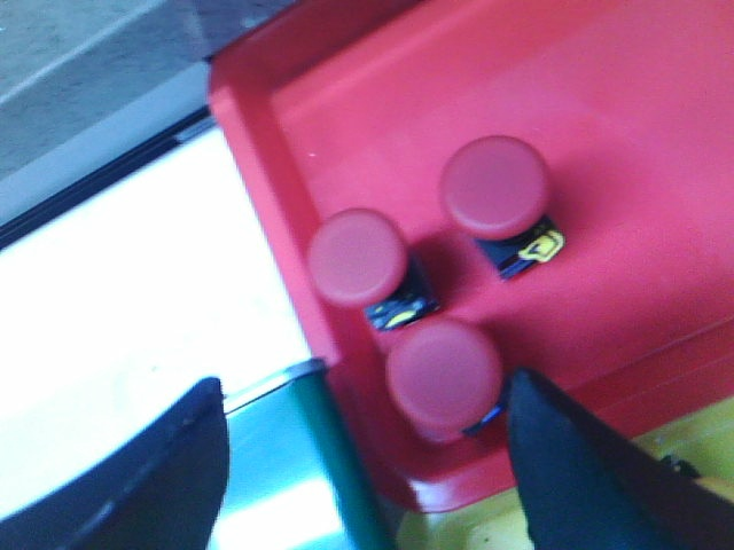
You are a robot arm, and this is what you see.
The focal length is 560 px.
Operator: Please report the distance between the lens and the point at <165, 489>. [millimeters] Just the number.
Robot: 82
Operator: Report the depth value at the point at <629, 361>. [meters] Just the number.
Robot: 0.239
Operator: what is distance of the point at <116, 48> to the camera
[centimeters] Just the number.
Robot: 25.1
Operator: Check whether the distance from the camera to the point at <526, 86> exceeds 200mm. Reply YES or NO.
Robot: YES
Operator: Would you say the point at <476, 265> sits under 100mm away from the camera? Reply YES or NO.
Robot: NO
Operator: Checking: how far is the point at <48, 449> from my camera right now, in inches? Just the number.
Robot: 12.4
